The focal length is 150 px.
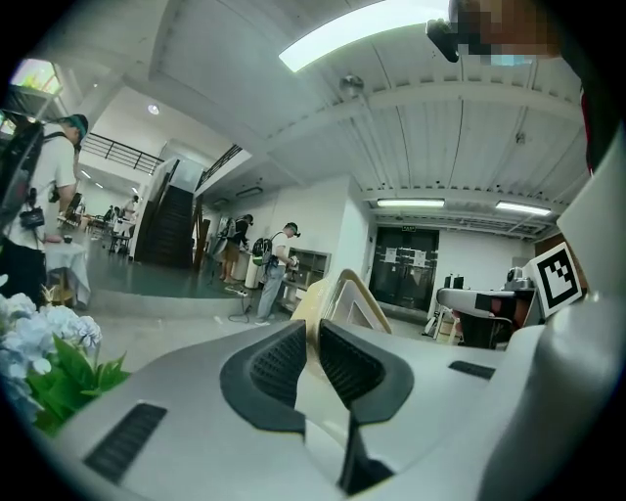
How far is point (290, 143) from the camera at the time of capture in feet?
7.297

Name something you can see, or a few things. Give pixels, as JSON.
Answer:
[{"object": "container", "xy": [343, 296]}]

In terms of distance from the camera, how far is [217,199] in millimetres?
5255

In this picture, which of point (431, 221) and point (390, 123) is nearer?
point (390, 123)

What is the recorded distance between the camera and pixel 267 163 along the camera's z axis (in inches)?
115.08

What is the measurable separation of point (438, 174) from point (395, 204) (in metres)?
0.998

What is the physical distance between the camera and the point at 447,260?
3653 millimetres

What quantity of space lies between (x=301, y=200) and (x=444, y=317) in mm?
4234

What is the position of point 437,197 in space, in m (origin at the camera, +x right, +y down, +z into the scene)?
(2.579, -1.075, 2.427)

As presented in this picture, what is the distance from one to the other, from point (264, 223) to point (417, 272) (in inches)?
191.45

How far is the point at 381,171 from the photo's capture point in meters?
2.511

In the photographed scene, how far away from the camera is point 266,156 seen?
2.271 m

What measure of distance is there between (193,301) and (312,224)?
2.437 meters

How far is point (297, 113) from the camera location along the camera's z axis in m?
1.589

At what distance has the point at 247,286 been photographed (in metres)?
3.104

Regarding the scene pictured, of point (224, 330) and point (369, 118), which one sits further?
point (224, 330)

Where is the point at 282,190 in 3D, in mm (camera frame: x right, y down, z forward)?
(-807, -1602, 3823)

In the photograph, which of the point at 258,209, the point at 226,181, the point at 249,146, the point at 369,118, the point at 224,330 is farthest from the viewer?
the point at 258,209
